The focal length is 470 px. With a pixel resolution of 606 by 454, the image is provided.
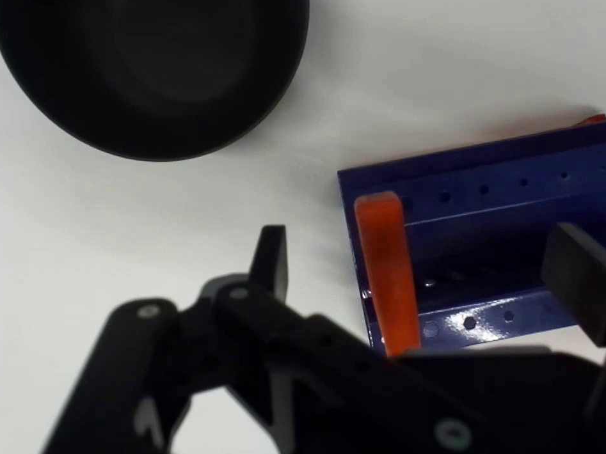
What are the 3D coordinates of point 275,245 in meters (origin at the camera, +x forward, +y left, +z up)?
(0.144, 0.008, -0.006)

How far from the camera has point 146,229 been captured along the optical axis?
1.206 ft

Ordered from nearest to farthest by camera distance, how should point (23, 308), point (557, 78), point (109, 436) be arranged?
1. point (109, 436)
2. point (557, 78)
3. point (23, 308)

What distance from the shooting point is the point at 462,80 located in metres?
0.338

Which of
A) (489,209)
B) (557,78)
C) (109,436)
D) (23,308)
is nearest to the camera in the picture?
(109,436)

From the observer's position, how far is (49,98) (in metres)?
0.311

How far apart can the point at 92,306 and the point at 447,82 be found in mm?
317

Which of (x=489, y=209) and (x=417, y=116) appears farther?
(x=417, y=116)

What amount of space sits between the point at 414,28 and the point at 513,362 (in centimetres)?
31.0

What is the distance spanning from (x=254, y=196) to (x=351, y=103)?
10.1 centimetres

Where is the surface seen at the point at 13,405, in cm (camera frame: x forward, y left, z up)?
(38.4, 22.2, -13.8)

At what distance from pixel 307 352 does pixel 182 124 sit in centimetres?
28.9

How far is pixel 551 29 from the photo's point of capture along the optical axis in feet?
1.082

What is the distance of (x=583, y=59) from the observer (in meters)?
0.327

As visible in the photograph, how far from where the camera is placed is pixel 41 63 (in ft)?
1.041

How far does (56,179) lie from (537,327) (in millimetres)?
363

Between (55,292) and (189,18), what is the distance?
230 millimetres

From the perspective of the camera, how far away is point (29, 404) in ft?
1.256

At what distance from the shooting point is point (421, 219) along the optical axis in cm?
29.1

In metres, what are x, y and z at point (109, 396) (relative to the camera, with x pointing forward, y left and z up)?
(0.083, 0.032, -0.029)

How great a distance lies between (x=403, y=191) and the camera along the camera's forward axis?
0.948 feet

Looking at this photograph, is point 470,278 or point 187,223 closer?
point 470,278

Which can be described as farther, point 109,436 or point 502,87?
point 502,87
